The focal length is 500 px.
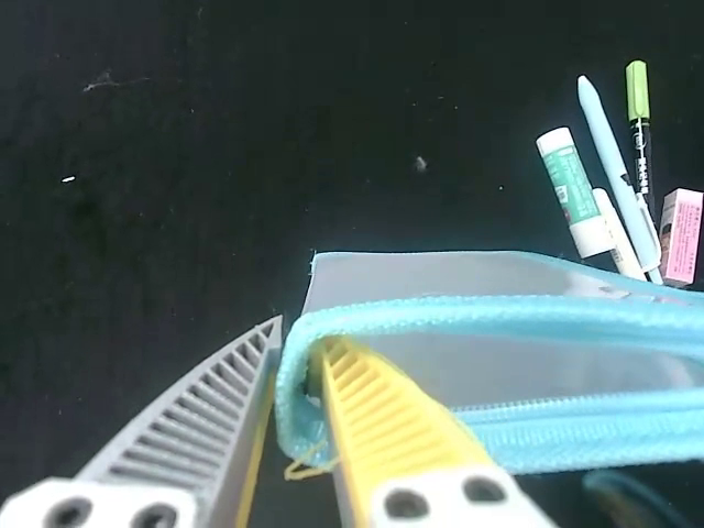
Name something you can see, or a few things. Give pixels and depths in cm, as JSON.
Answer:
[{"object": "pink eraser", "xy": [682, 237], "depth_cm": 28.5}]

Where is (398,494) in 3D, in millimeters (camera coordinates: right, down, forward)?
(9, 36, 77)

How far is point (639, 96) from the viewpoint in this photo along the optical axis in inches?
11.76

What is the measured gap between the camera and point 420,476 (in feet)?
0.26

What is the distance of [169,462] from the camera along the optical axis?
0.09 meters

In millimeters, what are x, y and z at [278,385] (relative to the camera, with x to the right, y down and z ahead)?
(-14, 31, 120)

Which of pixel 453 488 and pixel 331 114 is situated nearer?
pixel 453 488

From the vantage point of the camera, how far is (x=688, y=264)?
0.28 meters

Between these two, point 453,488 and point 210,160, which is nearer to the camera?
point 453,488

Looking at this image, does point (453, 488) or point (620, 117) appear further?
point (620, 117)

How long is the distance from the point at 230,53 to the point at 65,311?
0.591ft

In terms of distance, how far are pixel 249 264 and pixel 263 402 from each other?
0.19 m

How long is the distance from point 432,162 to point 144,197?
172 mm

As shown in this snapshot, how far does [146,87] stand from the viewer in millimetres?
301

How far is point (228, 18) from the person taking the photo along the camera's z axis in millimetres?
305

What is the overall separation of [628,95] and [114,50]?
311mm

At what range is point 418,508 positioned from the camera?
0.08 metres

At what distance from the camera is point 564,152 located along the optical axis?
0.945 ft
